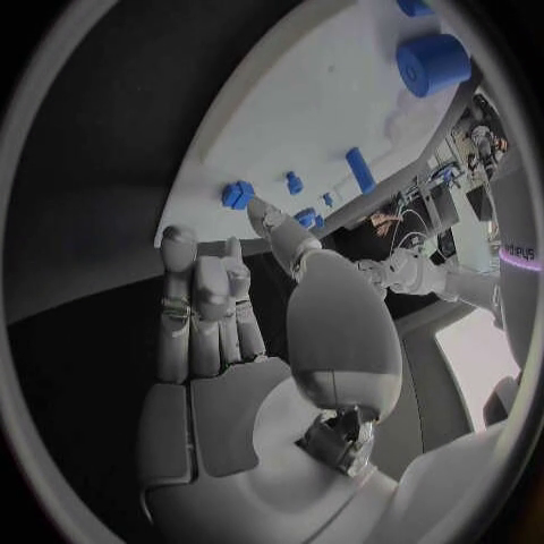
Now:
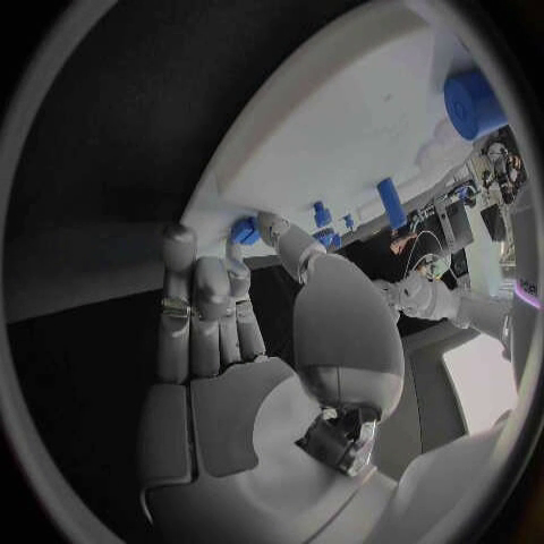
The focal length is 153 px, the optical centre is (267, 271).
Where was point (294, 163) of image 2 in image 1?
[261, 133]
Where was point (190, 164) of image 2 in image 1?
[176, 143]
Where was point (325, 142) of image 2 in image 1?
[285, 112]
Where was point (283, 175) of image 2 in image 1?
[254, 144]
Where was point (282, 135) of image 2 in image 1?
[248, 108]
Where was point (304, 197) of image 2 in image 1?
[277, 168]
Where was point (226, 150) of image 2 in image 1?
[205, 127]
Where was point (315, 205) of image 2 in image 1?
[288, 175]
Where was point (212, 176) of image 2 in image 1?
[195, 150]
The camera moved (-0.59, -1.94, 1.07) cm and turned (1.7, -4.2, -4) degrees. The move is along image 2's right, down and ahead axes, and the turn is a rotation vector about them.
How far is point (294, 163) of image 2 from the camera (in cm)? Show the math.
Match in image 1: (261, 133)
Lens distortion: too large to triangulate
Depth by eye ~ 6.2 cm
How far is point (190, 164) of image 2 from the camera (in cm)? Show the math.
Match in image 1: (176, 143)
Lens distortion: too large to triangulate
Depth by eye ~ 6.5 cm
